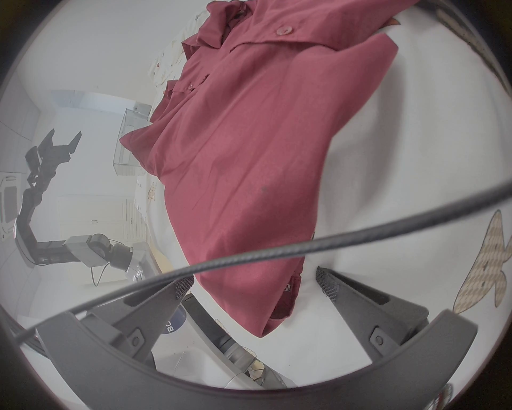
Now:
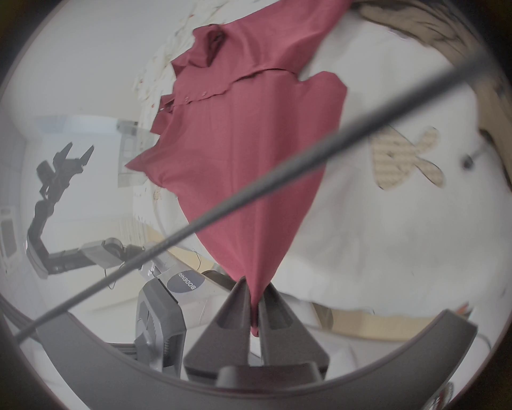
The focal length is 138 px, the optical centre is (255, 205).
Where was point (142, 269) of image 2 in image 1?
[127, 271]
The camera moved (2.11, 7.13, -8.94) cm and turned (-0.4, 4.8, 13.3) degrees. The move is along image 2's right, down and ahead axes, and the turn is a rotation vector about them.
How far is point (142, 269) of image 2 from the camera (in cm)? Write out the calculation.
In image 1: (127, 271)
Lens distortion: too large to triangulate
Depth ≈ 37.8 cm
